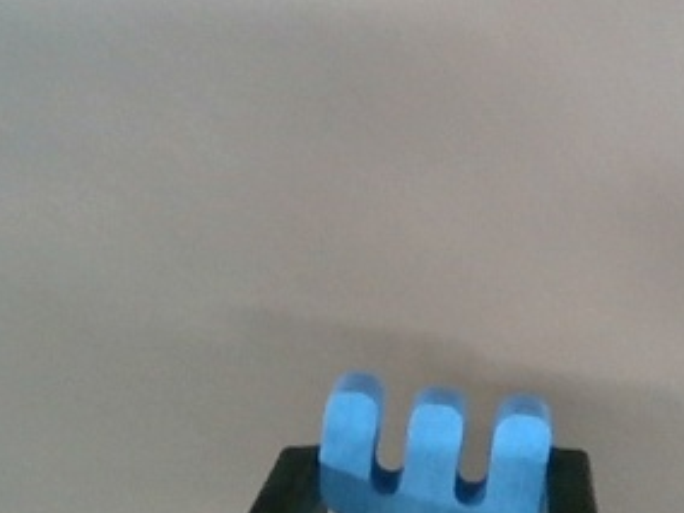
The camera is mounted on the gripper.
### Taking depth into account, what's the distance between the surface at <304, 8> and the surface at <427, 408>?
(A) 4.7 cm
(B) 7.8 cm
(B)

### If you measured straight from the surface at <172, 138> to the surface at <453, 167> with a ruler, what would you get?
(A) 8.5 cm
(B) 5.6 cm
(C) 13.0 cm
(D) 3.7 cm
(B)

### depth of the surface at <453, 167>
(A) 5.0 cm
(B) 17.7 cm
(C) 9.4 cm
(B)

